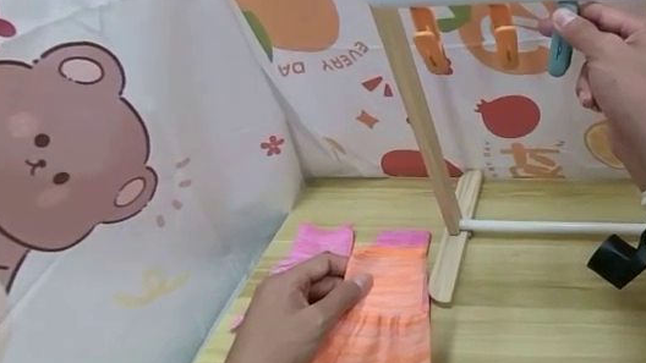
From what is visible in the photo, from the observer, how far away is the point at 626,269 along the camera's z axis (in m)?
0.290

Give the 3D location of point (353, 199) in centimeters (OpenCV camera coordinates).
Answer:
(4.0, 2.7, 80.6)

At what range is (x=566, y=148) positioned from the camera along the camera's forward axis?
65.7 cm

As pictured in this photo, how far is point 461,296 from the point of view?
0.617 meters

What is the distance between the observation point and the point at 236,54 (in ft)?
2.127

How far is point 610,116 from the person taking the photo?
0.312 m

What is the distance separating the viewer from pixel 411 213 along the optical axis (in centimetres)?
74.9

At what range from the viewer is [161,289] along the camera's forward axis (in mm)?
682

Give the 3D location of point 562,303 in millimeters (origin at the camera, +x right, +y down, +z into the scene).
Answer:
(236, 143, 563)

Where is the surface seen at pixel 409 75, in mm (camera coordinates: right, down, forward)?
(69, -100, 497)

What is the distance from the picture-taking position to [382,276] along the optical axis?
1.610 ft

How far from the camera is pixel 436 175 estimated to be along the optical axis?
23.16 inches
